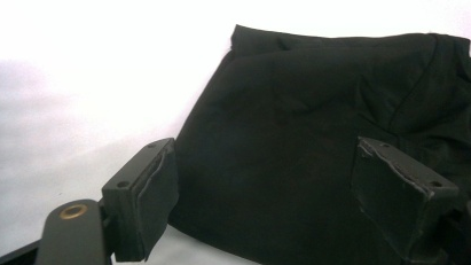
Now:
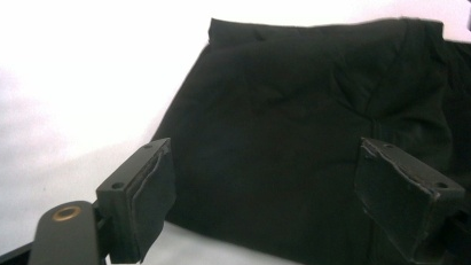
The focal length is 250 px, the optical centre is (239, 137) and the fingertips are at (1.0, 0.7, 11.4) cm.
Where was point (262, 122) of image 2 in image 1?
[284, 133]
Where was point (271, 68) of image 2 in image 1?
[295, 78]
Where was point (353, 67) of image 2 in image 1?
[380, 80]
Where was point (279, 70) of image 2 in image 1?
[303, 81]
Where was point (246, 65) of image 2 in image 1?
[271, 75]
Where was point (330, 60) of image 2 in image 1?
[357, 72]
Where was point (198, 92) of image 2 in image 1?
[221, 99]
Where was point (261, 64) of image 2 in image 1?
[286, 74]
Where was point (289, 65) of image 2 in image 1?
[313, 76]
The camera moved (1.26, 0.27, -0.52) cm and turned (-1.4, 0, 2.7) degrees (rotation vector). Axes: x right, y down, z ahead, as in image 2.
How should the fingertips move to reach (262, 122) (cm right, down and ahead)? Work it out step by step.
Same point in image 1: (284, 133)
Lens distortion: small
Corrected for the turn = (284, 133) rotated by (1.4, 0, -2.7) degrees = (284, 125)
Shift in x = 284 - 262 = 22 px
Pixels from centre = 284 - 239 = 45 px
Depth = (focal length × move right - pixels from centre × move ahead) / shift = (250 × 1.26 - 45 × (-0.52)) / 22 = (315 - (-23.4)) / 22 = 338.4 / 22 = 15.4 cm
Right of the camera = (x - centre x) × depth / focal length = (262 - 239) × 15.4 / 250 = 1.4 cm
Down from the camera = (y - centre y) × depth / focal length = (122 - 137) × 15.4 / 250 = -0.9 cm
Offset = (right, down, depth) - fingertips = (1.4, -0.9, 15.4) - (1.0, 0.7, 11.4) = (0.4, -1.6, 4.0) cm
Would closing now pinch that exact spot? no
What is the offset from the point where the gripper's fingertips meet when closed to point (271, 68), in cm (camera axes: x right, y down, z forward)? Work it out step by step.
Same point in image 1: (295, 78)
Lens distortion: small
Corrected for the turn = (295, 78) rotated by (1.4, 0, -2.7) degrees = (292, 69)
Shift in x = 292 - 271 = 21 px
Pixels from centre = 292 - 239 = 53 px
Depth = (focal length × move right - pixels from centre × move ahead) / shift = (250 × 1.26 - 53 × (-0.52)) / 21 = (315 - (-27.56)) / 21 = 342.56 / 21 = 16.3 cm
Right of the camera = (x - centre x) × depth / focal length = (271 - 239) × 16.3 / 250 = 2.1 cm
Down from the camera = (y - centre y) × depth / focal length = (68 - 137) × 16.3 / 250 = -4.5 cm
Offset = (right, down, depth) - fingertips = (2.1, -4.5, 16.3) - (1.0, 0.7, 11.4) = (1.1, -5.2, 4.9) cm
Would closing now pinch that exact spot? no
